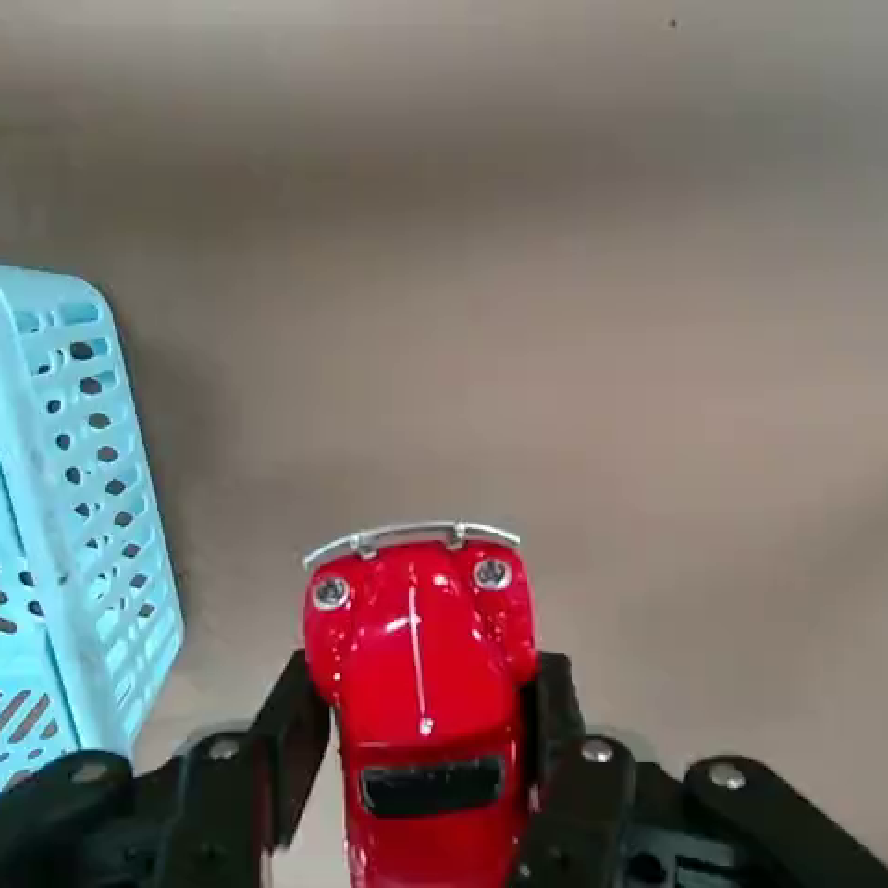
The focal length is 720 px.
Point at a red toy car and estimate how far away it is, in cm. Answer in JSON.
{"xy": [420, 652], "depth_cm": 12.8}
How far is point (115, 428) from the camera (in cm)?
40.7
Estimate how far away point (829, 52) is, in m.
0.41
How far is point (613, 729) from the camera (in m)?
0.51
